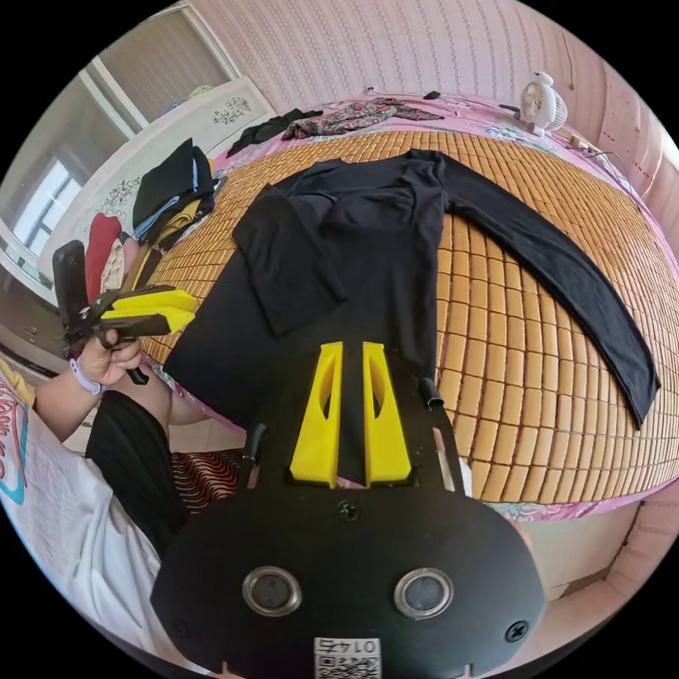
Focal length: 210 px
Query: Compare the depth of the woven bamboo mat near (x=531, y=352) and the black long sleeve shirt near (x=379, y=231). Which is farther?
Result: the black long sleeve shirt
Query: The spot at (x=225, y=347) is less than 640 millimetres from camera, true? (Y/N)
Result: Y
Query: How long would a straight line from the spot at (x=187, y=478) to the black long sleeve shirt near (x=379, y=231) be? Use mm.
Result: 498 millimetres
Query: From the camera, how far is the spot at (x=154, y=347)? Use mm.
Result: 360 millimetres
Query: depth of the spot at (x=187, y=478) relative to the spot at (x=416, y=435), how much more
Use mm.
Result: 200 millimetres
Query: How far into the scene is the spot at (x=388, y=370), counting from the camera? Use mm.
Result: 94 millimetres
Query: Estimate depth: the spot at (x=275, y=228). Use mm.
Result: 341 millimetres
